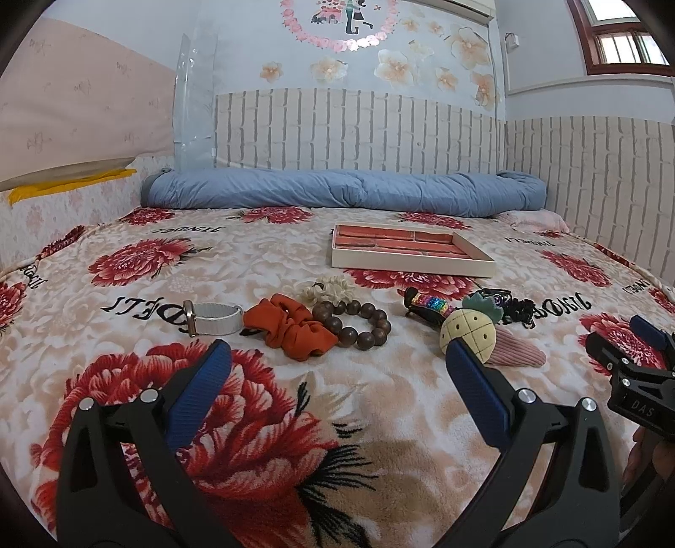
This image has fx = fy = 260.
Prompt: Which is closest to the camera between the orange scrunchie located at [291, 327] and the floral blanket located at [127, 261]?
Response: That's the orange scrunchie.

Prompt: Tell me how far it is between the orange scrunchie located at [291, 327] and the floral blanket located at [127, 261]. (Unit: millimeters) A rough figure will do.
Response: My estimate is 443 millimeters.

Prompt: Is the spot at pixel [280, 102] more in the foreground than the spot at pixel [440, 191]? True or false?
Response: False

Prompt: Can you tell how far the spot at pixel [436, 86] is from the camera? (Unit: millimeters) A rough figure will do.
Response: Approximately 1201 millimeters.

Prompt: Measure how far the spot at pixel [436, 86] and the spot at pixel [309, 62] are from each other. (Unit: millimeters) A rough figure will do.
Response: The distance is about 757 millimeters.

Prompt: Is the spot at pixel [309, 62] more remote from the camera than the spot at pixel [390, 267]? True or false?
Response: True

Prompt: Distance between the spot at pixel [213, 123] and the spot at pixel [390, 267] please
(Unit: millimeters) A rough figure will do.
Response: Around 1365 millimeters.

